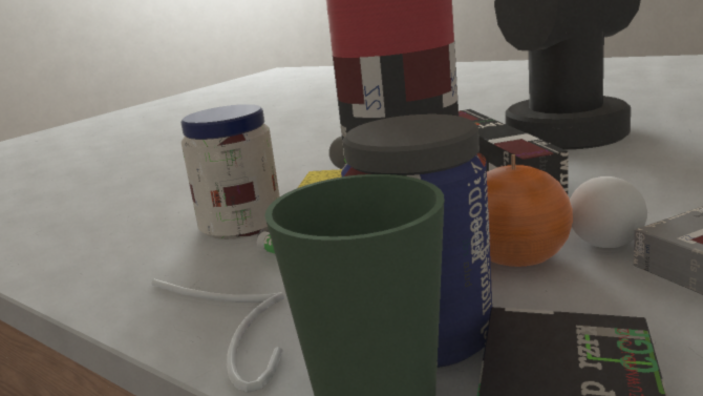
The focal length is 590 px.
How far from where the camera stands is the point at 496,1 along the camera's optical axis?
2.266ft

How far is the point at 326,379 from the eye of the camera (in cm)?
25.6

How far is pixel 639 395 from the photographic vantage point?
0.834 ft

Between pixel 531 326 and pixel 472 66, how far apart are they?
1068mm

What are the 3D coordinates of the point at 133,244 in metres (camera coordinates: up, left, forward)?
(-0.043, 0.202, 0.539)

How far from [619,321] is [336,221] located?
5.81 inches

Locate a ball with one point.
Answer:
[608,211]

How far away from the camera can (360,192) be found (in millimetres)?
290

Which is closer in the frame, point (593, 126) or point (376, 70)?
point (376, 70)

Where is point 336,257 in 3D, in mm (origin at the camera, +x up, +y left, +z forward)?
(-22, 6, 223)

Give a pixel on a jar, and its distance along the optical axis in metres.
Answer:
[230,169], 0.499 metres

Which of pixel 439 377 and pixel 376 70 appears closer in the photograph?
pixel 439 377

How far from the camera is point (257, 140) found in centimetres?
50.7

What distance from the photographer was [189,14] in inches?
105.17

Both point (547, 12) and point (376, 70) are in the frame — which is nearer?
point (376, 70)

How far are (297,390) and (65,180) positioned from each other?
599mm

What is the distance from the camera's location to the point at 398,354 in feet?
0.805

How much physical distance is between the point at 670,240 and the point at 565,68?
0.327 m

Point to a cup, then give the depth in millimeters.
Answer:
[365,297], 231 millimeters

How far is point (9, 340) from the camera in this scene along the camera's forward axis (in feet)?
5.426
